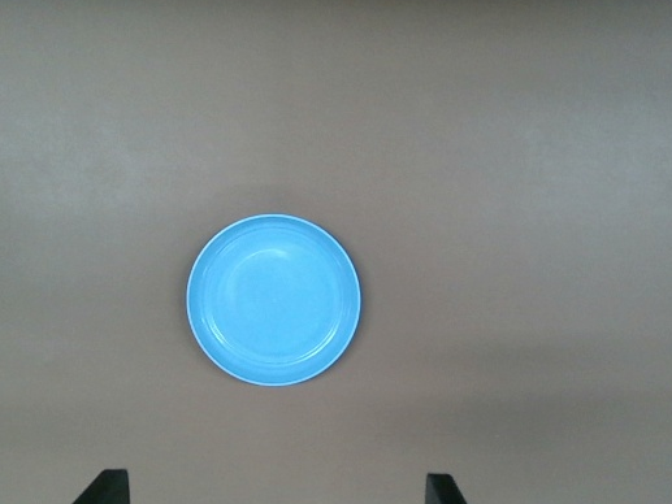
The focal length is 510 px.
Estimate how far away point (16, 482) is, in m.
0.617
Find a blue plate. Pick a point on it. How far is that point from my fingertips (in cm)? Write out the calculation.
Where the fingertips would meet: pixel (281, 482), depth ≈ 16.4 cm
Blue plate: pixel (273, 285), depth ≈ 59.3 cm
Forward = object depth - fingertip depth = 59.3 - 16.4 = 42.9 cm
Right of the fingertips ≈ -3.8 cm
Down from the fingertips ≈ -7.7 cm
Straight-line distance = sqrt(forward^2 + right^2 + down^2) = sqrt(42.9^2 + (-3.8)^2 + (-7.7)^2) = 43.8 cm
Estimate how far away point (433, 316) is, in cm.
60.3
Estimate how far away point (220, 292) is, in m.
0.590
